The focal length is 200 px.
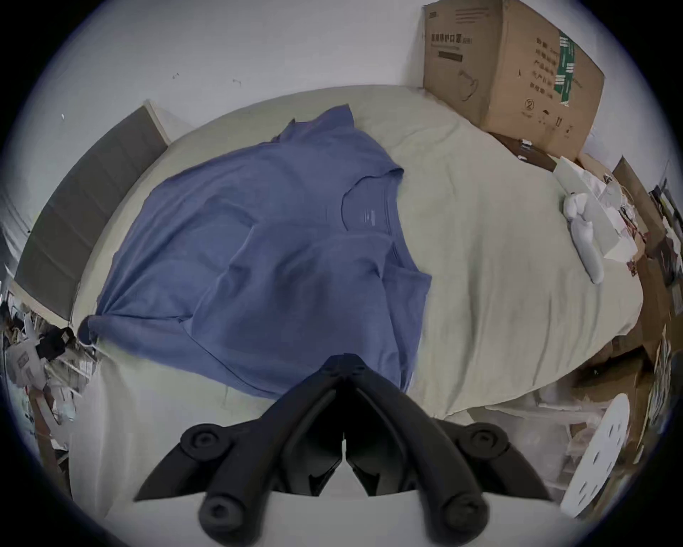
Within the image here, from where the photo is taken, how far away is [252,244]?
0.219 metres

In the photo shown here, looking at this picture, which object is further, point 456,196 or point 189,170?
point 189,170

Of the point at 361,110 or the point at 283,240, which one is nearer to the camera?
the point at 283,240

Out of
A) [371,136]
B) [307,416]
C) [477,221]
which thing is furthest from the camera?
[371,136]

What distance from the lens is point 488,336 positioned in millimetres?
159

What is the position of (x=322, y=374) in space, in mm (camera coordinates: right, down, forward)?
(-9, 46, 85)

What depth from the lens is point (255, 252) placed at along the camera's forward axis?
21.5 cm

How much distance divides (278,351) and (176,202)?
0.423 meters

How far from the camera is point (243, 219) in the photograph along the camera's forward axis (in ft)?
0.846

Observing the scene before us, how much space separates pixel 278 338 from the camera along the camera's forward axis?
175 mm

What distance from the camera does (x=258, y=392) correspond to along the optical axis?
157 millimetres

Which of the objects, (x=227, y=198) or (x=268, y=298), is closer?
(x=268, y=298)

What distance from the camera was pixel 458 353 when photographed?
158 mm

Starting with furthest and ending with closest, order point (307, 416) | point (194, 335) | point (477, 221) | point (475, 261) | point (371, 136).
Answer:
1. point (371, 136)
2. point (477, 221)
3. point (475, 261)
4. point (194, 335)
5. point (307, 416)

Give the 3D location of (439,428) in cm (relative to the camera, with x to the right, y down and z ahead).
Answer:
(3.2, 5.0, 4.8)

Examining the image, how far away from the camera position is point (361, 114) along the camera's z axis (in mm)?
431

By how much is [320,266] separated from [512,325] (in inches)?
8.49

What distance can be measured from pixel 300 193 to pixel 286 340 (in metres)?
0.205

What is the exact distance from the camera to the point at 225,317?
0.184 metres

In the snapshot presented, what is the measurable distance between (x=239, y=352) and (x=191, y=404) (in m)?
0.097

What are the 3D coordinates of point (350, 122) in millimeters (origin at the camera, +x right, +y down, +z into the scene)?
(21, -326, 358)

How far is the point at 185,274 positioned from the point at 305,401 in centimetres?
25.9

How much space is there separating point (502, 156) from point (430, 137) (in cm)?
18.3
